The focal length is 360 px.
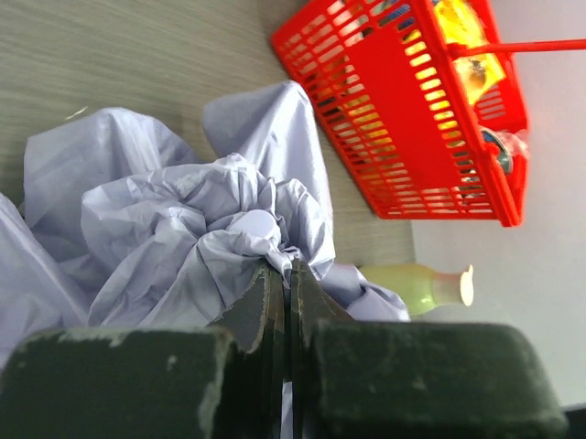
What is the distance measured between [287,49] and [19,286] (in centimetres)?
44.2

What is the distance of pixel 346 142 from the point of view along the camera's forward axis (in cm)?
59.6

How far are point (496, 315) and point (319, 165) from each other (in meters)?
0.66

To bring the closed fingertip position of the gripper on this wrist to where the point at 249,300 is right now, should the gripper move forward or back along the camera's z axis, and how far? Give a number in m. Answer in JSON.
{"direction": "back", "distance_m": 0.053}

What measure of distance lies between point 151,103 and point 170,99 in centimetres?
2.6

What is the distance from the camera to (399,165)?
0.57 m

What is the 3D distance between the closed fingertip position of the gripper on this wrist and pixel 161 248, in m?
0.06

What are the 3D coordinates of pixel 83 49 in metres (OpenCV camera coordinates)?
(-0.202, -0.165, 0.341)

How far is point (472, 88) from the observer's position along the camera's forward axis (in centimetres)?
57.6

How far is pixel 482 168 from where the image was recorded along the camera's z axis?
0.49 meters

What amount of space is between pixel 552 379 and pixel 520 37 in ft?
2.15

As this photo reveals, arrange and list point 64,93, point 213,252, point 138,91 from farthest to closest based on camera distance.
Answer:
point 138,91 > point 64,93 > point 213,252

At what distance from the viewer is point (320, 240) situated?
0.534ft

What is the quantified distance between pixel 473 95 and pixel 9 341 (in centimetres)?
65.6

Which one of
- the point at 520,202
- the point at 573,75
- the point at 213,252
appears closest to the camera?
the point at 213,252

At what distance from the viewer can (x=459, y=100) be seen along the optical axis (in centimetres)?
43.8

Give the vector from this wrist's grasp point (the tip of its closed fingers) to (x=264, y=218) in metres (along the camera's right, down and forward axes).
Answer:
(-0.010, -0.020, 0.009)

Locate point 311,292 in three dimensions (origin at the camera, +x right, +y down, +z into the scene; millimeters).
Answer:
(5, 20, 103)

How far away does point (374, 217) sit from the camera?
69.6 cm

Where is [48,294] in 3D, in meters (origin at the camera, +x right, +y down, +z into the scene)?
(-0.169, 0.051, 0.246)

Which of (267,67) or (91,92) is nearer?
(91,92)

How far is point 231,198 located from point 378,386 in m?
0.15

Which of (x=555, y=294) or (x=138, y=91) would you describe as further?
(x=555, y=294)

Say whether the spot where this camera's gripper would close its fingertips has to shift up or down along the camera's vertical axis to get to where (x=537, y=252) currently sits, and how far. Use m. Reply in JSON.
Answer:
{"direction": "down", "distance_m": 0.042}

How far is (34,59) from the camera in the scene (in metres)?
0.31

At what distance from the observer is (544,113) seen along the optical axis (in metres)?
0.67
